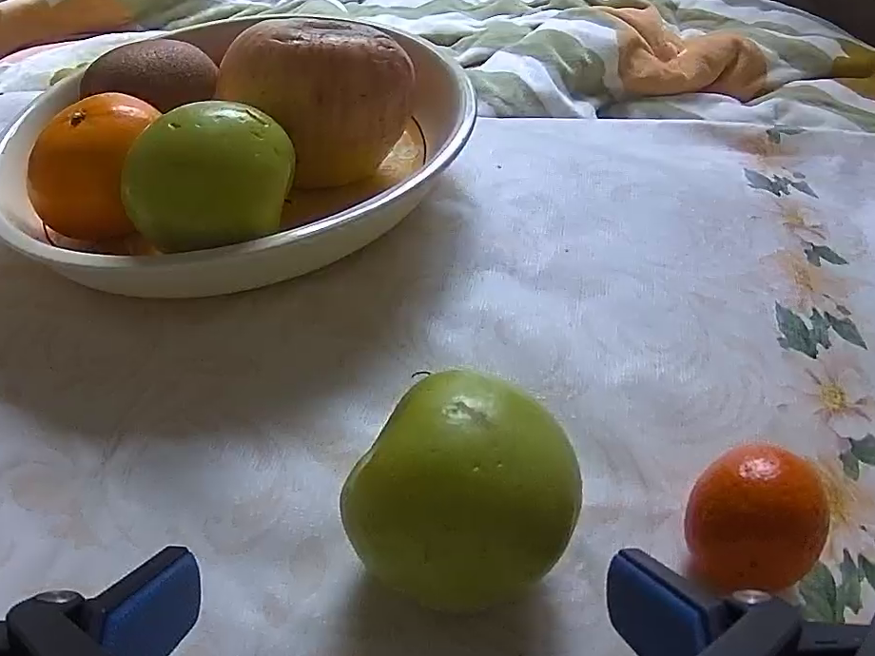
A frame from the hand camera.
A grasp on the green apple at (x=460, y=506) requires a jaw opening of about 45 mm.
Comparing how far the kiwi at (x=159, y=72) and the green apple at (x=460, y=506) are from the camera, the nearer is the green apple.
